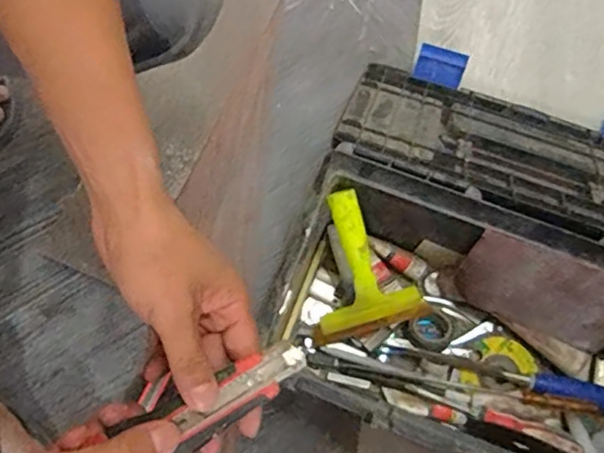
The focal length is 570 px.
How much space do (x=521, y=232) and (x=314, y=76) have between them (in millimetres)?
315

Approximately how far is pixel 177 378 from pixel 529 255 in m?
0.337

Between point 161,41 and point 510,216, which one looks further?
point 510,216

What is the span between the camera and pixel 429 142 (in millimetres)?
569

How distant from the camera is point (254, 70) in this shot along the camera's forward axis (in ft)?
2.270

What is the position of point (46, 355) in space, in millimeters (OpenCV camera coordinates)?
(-267, 135, 587)

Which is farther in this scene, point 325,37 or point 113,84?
point 325,37

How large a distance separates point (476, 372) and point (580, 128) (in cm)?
31.1

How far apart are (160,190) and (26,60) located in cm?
10.6

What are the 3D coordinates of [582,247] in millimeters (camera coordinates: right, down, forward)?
(241, 19, 495)

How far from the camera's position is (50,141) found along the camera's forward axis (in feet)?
2.068

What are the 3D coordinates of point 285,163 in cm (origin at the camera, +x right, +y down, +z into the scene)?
(-1.9, -7.2, 65.5)

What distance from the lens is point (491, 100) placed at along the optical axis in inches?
26.65

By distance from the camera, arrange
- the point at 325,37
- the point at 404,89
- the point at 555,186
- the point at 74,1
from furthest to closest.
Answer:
1. the point at 325,37
2. the point at 404,89
3. the point at 555,186
4. the point at 74,1

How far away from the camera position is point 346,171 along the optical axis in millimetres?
514

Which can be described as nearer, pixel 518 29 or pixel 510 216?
pixel 510 216

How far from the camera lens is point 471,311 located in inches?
24.06

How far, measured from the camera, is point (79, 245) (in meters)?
0.610

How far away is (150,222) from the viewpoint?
33.5 centimetres

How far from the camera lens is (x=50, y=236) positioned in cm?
61.8

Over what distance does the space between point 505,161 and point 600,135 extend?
0.516 ft

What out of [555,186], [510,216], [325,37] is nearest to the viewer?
[510,216]

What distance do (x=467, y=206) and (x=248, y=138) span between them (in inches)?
10.96
